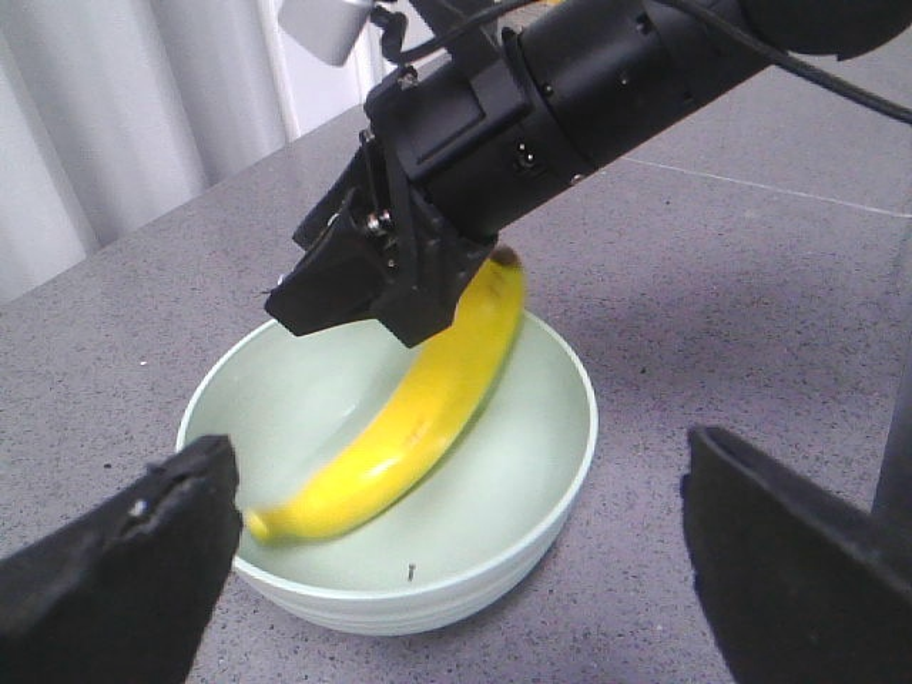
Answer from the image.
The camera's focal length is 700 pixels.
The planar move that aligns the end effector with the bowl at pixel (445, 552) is 3 millimeters left and 170 millimeters down.
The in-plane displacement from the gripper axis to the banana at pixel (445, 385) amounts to 2 millimeters left and 91 millimeters down.
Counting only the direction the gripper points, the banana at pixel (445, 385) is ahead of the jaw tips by 232 millimeters.
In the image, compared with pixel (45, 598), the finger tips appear higher.
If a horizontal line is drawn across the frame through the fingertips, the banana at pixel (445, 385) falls above it.
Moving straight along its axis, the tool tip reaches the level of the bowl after 199 millimeters.
